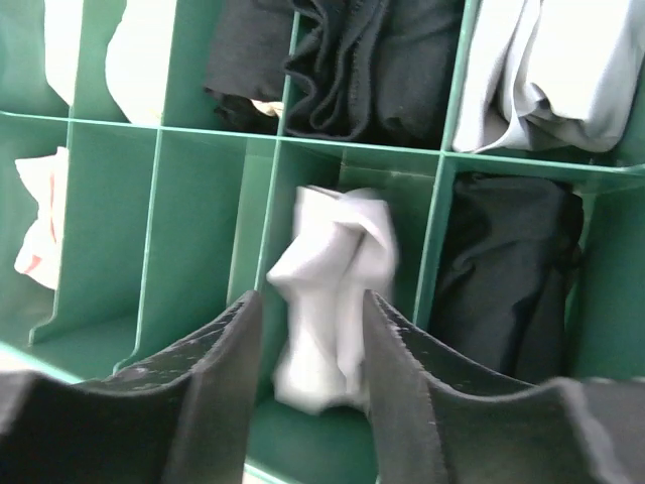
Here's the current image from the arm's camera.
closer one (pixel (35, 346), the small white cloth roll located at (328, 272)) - The small white cloth roll located at (328, 272)
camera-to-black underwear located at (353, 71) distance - 134 millimetres
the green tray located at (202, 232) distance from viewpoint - 203 millimetres
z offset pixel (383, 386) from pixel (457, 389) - 44 millimetres
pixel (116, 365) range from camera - 172 millimetres
